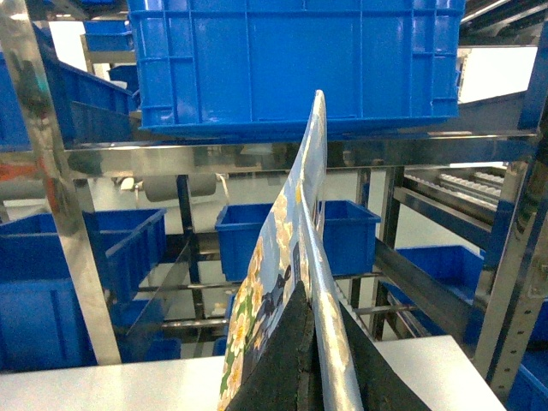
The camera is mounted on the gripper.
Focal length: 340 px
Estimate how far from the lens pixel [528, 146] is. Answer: It's about 473 mm away.
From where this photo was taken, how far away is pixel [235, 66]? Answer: It's roughly 408 mm from the lens.
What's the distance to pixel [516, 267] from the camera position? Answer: Around 573 mm.
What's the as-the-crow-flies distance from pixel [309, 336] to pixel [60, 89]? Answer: The distance is about 455 mm.
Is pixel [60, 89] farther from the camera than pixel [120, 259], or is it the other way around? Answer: The farther one is pixel [120, 259].
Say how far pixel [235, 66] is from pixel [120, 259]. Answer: It comes to 569 mm.
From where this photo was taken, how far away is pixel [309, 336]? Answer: Around 74 mm.
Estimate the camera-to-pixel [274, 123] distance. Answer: I'd say 413 mm.
